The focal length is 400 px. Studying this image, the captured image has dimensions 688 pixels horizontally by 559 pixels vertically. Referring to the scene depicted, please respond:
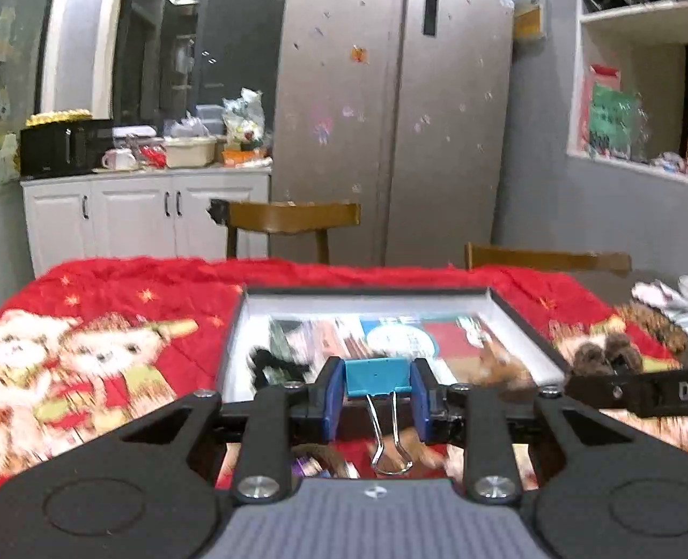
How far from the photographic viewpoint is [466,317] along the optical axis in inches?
19.57

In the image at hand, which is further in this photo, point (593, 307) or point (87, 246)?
point (87, 246)

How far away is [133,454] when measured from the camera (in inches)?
2.55

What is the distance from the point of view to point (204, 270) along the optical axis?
1.945 feet

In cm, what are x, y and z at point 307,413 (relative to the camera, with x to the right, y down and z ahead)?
(-1.0, 3.4, 10.0)

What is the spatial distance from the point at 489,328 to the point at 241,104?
1791 mm

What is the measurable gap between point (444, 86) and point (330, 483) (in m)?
1.586

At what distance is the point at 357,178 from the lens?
58.09 inches

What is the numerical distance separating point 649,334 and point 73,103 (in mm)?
2676

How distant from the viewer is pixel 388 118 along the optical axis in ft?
4.621

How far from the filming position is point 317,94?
1339mm

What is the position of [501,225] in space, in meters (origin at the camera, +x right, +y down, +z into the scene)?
(0.687, -0.236, 1.656)

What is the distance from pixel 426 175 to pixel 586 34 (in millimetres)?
851

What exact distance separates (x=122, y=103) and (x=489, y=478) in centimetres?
254.3

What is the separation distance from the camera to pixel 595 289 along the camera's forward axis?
2.198 feet

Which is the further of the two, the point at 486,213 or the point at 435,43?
the point at 486,213

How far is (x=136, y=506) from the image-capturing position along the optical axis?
0.051 meters

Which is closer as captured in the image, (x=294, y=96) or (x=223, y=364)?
(x=223, y=364)

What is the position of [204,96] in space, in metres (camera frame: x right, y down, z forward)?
(-0.797, -1.011, 1.990)

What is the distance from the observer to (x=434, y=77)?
1.371 m

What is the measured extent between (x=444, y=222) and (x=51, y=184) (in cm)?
189.5

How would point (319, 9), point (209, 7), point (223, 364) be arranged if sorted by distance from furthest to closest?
point (209, 7)
point (319, 9)
point (223, 364)

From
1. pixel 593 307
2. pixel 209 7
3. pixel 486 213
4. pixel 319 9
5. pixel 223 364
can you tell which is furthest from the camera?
pixel 209 7
